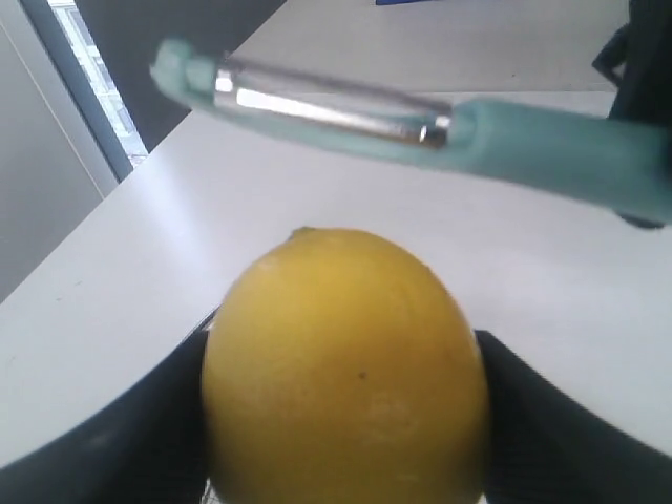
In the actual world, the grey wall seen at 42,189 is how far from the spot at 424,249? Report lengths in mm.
692
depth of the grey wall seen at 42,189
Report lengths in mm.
877
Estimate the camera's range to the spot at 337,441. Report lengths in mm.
80
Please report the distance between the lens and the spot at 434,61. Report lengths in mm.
820
